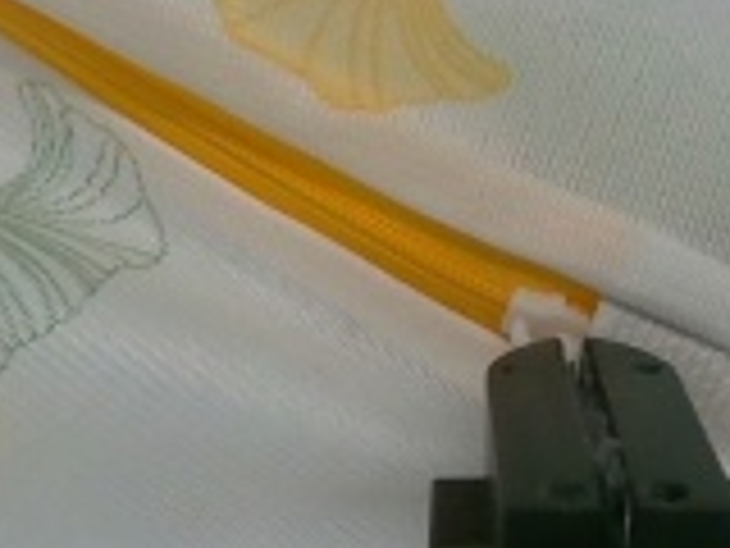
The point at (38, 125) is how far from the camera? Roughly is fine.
14 centimetres.
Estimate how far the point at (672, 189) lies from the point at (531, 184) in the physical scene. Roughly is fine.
2 centimetres.
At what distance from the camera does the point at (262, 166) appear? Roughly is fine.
13 centimetres.
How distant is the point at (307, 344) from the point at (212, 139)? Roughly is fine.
3 centimetres.
